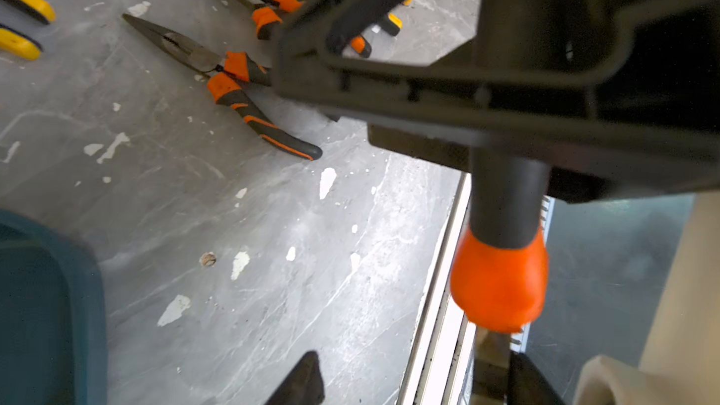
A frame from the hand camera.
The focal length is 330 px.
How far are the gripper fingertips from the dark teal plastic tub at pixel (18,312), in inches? Distance is 10.2 in.
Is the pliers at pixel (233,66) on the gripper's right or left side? I'd say left.
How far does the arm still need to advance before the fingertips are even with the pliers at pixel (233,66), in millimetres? 203 mm along the approach axis.
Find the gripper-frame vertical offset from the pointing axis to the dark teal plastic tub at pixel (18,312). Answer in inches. Move 2.7 in down.
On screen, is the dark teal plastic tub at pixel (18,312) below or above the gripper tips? The dark teal plastic tub at pixel (18,312) appears above the gripper tips in the image.
